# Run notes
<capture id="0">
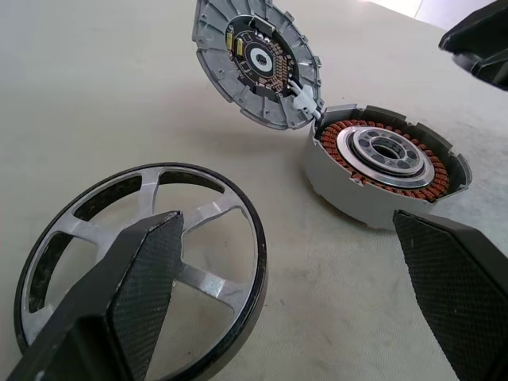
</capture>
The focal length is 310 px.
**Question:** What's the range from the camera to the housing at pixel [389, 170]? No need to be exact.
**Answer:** 169 mm

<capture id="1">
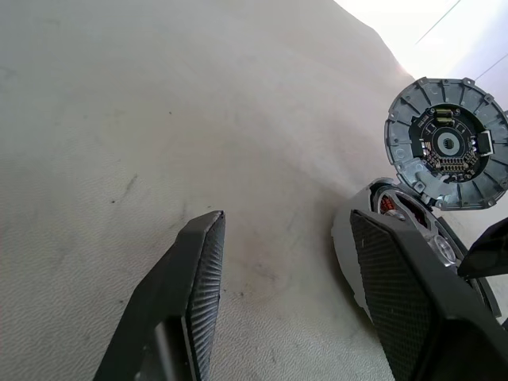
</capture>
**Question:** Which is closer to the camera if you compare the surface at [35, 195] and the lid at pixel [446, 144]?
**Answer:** the surface at [35, 195]

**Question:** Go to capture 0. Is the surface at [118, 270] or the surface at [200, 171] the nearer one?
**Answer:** the surface at [118, 270]

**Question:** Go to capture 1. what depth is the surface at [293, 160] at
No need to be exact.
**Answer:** 202 mm

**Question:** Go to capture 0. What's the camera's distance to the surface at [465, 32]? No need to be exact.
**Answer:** 148 mm

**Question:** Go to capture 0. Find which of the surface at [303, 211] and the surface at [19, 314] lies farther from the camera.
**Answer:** the surface at [303, 211]

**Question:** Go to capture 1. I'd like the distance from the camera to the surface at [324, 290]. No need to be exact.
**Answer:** 150 mm

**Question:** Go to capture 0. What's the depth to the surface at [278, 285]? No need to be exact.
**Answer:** 138 mm

